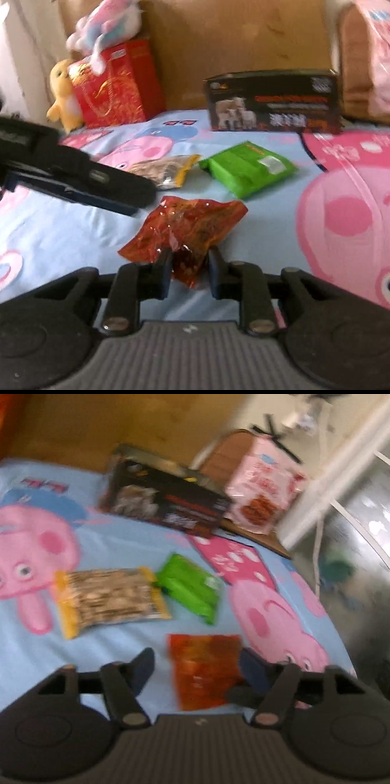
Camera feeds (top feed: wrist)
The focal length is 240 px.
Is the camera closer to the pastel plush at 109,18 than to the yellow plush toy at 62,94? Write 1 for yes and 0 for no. 1
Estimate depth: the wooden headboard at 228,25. about 17.1 in
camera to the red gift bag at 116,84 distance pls about 20.1 in
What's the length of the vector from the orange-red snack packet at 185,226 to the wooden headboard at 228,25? about 19.1 in
